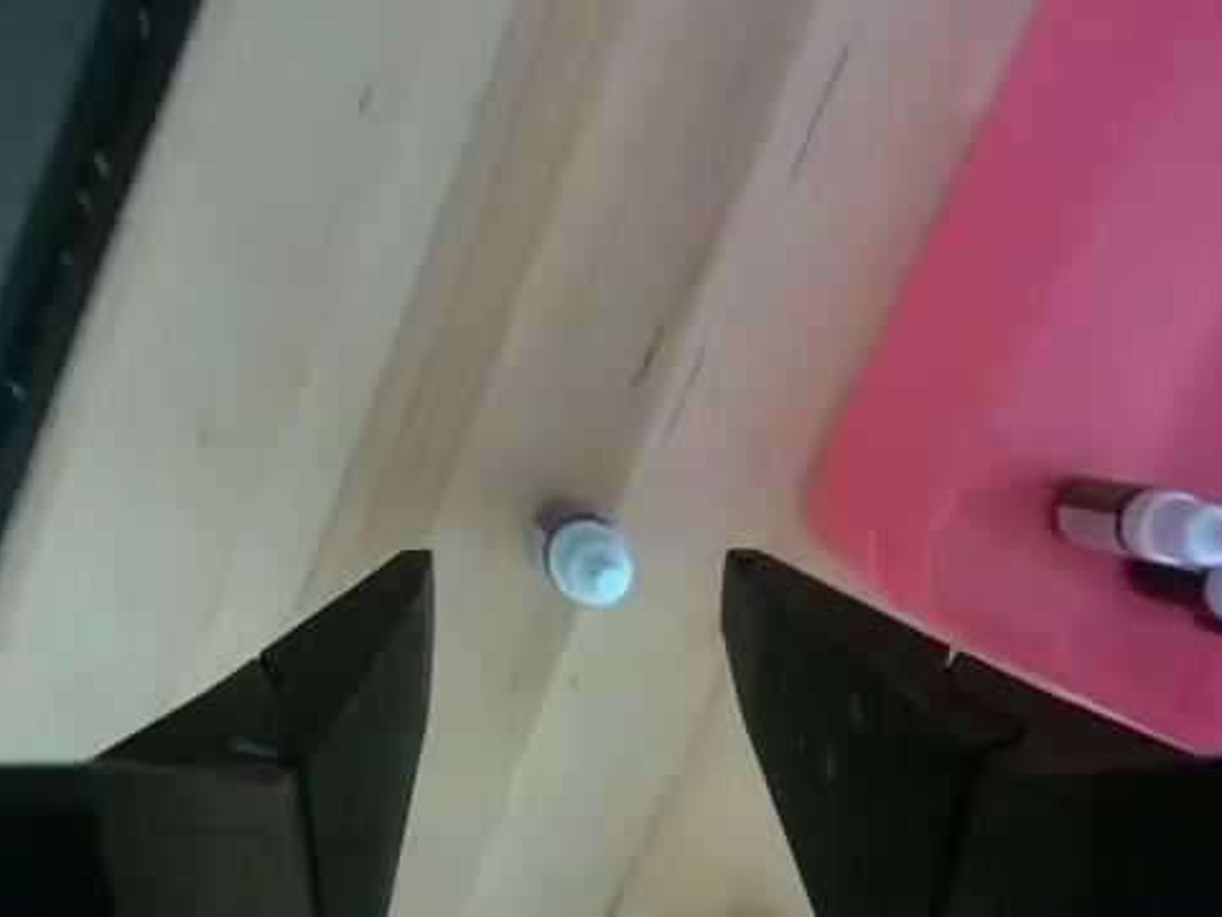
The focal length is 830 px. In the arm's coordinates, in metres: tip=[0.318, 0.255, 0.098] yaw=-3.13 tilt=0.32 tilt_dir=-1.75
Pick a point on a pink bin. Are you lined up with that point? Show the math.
Pink bin: at (1108, 345)
Where the gripper would land: (537, 513)
Gap right in the picture ~ 0.161 m
Gap up in the picture ~ 0.044 m
Picture right, in the arm's axes = (cos(yaw), sin(yaw)) = (cos(-3.13), sin(-3.13)) = (-1.000, -0.012)
Picture up, in the arm's axes = (-sin(yaw), cos(yaw)) = (0.012, -1.000)
Move = gap right * picture right + gap up * picture up = 0.161 * (-1.000, -0.012) + 0.044 * (0.012, -1.000) = (-0.160, -0.046) m
Goal = tip + move = (0.318, 0.255) + (-0.160, -0.046) = (0.158, 0.209) m
Distance to move = sqrt((-0.160)**2 + (-0.046)**2) = 0.166 m
Lined up (within 0.02 m)? 0.166 >= 0.02, so no
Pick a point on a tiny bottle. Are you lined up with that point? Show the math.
Tiny bottle: at (1136, 520)
Where the gripper would land: (537, 513)
Gap right in the picture ~ 0.148 m
Gap up in the picture ~ -0.002 m
Picture right, in the arm's axes = (cos(yaw), sin(yaw)) = (cos(-3.13), sin(-3.13)) = (-1.000, -0.012)
Picture up, in the arm's axes = (-sin(yaw), cos(yaw)) = (0.012, -1.000)
Move = gap right * picture right + gap up * picture up = 0.148 * (-1.000, -0.012) + (-0.002) * (0.012, -1.000) = (-0.148, 0.000) m
Goal = tip + move = (0.318, 0.255) + (-0.148, 0.000) = (0.170, 0.255) m
Distance to move = sqrt((-0.148)**2 + 0.000**2) = 0.148 m
Lined up (within 0.02 m)? 0.148 >= 0.02, so no
